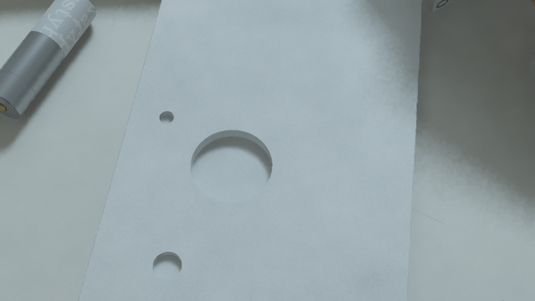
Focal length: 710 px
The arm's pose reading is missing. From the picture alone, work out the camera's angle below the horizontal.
61°
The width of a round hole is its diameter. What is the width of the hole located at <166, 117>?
0.7 centimeters
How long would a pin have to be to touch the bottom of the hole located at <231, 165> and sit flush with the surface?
0.6 centimeters
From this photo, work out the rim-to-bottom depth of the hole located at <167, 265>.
0.3 centimeters
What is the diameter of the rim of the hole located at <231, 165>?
3.7 centimeters
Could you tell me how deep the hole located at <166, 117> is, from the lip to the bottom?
0.3 centimeters
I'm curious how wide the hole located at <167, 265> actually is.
1.2 centimeters
